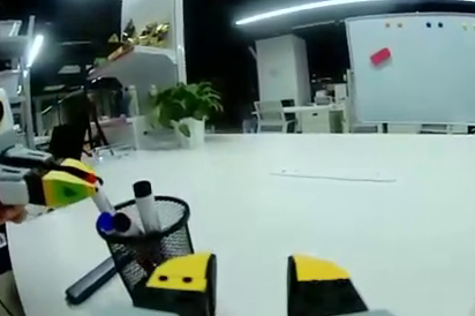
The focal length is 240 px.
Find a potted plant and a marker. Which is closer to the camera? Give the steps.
Potted plant: pixel (182, 106), depth ≈ 101.0 cm
Marker: pixel (142, 189), depth ≈ 15.4 cm
Depths: 15.4 < 101.0
Closer to the camera: marker
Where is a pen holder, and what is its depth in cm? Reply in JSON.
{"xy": [136, 254], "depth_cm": 15.3}
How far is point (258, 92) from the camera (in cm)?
622.0
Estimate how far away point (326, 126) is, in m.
3.19
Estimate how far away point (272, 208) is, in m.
0.41
